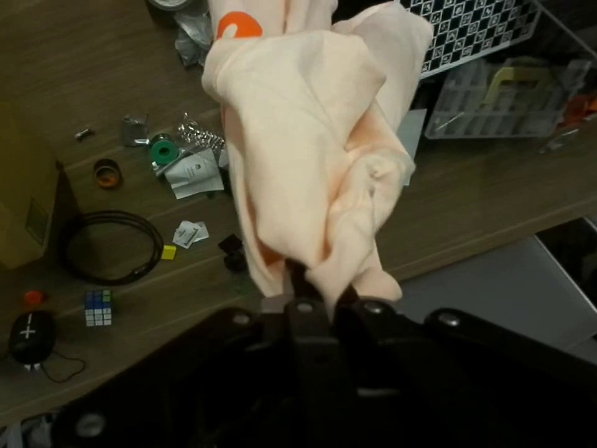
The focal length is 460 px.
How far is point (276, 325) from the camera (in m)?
0.13
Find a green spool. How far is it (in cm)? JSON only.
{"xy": [163, 151], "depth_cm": 85.7}
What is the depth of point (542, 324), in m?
1.21
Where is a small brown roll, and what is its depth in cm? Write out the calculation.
Position in the image: (107, 180)
Opposite edges: (103, 158), (112, 189)
Size in pixels = √((112 − 103)² + (189 − 158)²) = 32 px
Physical size ≈ 6.3 cm
Distance from the camera = focal length × physical size / size in pixels = 460 × 6.3 / 32 = 90.6 cm
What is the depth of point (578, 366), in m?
0.10
